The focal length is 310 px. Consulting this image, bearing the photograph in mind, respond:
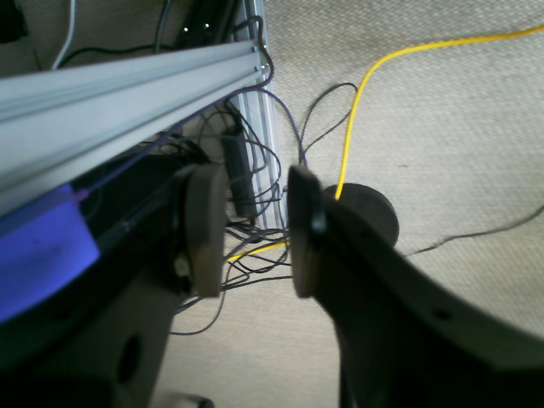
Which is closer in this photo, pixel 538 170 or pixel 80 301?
pixel 80 301

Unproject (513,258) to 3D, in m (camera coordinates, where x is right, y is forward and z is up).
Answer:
(0.501, 0.668, -0.113)

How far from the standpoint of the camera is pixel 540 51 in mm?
499

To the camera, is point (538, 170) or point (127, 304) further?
point (538, 170)

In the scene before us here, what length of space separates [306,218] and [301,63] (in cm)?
56.2

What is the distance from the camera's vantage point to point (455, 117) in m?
0.569

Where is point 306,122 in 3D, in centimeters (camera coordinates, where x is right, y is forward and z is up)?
(6.8, 63.1, 16.5)

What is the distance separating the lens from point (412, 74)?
553mm

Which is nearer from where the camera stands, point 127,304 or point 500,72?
point 127,304

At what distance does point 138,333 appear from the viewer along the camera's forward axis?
0.071m

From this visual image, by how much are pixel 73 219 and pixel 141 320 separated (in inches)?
4.45

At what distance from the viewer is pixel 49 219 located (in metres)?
0.143

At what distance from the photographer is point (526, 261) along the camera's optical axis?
0.666 metres

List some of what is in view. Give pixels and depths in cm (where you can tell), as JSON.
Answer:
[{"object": "aluminium rail", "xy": [62, 107], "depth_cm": 17.0}, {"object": "yellow cable", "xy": [362, 85]}]

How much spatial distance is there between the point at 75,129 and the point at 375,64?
1.680 ft

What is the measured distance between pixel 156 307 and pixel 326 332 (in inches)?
36.23

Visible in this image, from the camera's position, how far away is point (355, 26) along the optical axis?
1.761ft

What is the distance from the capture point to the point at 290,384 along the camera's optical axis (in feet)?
3.511
